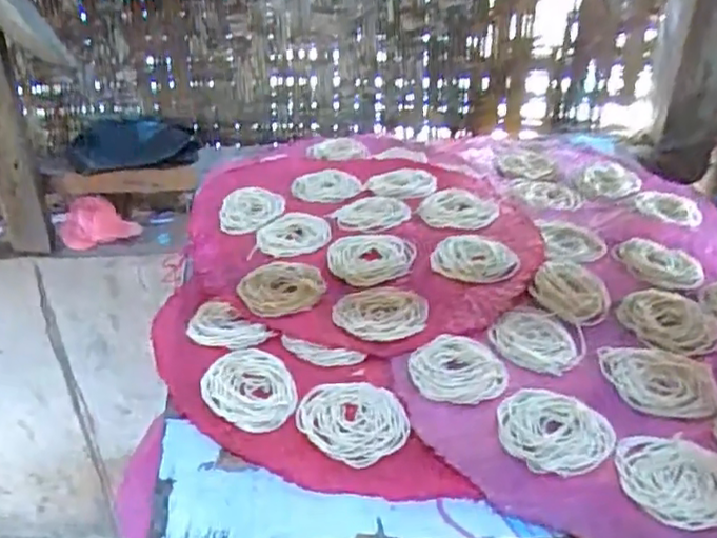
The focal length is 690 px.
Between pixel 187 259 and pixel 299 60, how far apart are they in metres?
0.546

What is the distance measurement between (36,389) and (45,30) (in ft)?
2.089

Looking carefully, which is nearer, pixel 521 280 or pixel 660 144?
pixel 521 280

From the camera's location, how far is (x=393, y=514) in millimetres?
434

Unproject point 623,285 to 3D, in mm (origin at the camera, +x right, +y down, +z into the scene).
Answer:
(225, 15, 623)

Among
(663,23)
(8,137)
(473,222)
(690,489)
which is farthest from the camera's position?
(663,23)

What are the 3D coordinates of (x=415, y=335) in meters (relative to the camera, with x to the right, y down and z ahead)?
(0.044, 0.053, 0.557)

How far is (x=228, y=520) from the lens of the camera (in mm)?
419

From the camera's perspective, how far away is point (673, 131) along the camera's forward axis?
1103 millimetres

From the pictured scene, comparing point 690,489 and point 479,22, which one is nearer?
point 690,489

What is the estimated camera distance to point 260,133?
117.4 cm

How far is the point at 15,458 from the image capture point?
4.262ft

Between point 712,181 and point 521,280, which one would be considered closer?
point 521,280

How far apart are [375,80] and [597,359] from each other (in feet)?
2.268

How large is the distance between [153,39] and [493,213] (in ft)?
2.199

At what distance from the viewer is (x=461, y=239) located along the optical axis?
25.86 inches

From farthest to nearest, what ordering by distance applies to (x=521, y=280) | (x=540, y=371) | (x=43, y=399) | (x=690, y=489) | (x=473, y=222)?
(x=43, y=399) → (x=473, y=222) → (x=521, y=280) → (x=540, y=371) → (x=690, y=489)

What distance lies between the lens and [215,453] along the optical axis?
0.464 meters

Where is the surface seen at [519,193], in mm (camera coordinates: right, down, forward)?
(168, -80, 759)

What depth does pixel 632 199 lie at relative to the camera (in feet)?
2.486

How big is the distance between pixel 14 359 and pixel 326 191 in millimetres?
731

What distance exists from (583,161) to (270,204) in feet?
1.226

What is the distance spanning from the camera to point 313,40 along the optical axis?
108.1 cm
